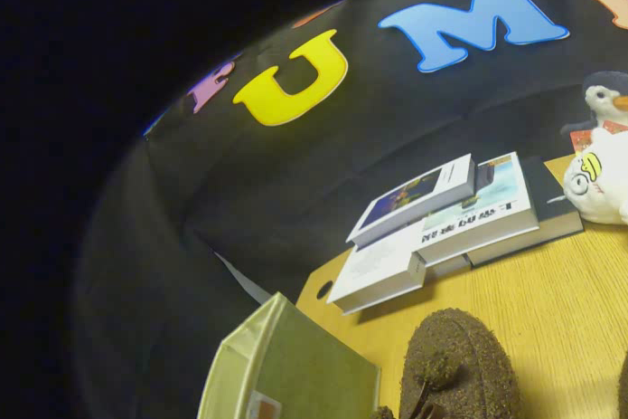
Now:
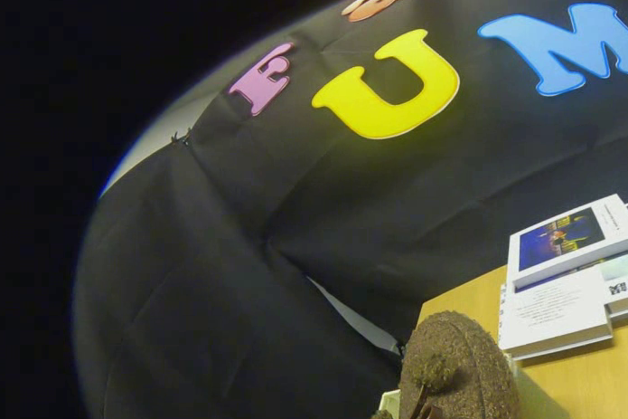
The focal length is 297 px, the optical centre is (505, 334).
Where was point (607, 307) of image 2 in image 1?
[417, 255]
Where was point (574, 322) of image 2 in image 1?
[383, 272]
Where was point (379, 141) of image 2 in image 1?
[276, 127]
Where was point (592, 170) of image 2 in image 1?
[466, 137]
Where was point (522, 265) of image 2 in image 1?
[364, 224]
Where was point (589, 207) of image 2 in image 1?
[441, 168]
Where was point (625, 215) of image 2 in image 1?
[463, 169]
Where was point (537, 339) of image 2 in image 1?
[350, 292]
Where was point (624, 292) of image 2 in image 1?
[433, 239]
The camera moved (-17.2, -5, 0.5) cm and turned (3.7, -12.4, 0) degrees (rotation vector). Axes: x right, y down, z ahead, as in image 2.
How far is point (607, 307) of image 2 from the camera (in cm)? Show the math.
Same point in image 1: (417, 255)
Lens distortion: too large to triangulate
Depth by eye ≈ 38.2 cm
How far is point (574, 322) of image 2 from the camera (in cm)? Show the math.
Same point in image 1: (383, 272)
Lens distortion: too large to triangulate
Depth by eye ≈ 38.5 cm
